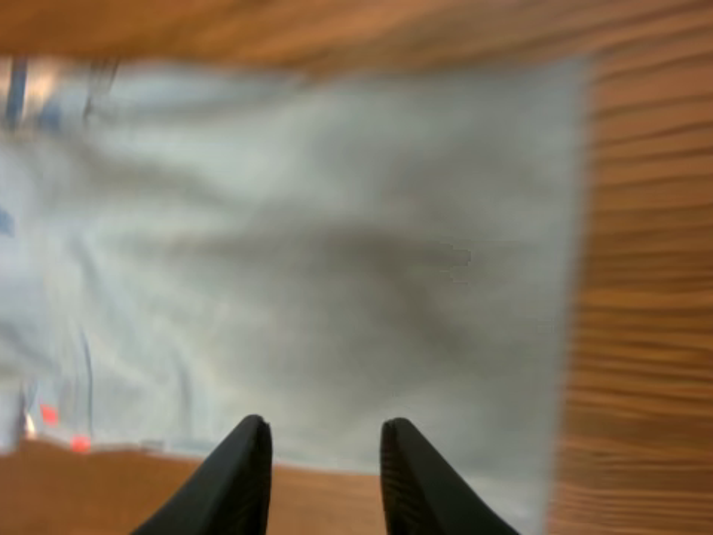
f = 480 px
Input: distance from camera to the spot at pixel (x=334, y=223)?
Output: ~19.4 centimeters
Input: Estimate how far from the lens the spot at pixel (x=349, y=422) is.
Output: ~22.1 centimeters
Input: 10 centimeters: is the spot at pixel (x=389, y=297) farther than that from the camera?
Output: yes
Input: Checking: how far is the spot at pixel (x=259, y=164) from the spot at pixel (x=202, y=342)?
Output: ~8.7 centimeters
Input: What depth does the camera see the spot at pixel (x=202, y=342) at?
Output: ~21.9 centimeters
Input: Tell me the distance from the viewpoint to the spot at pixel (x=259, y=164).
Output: ~19.1 centimeters
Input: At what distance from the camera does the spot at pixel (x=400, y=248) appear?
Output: ~19.3 centimeters
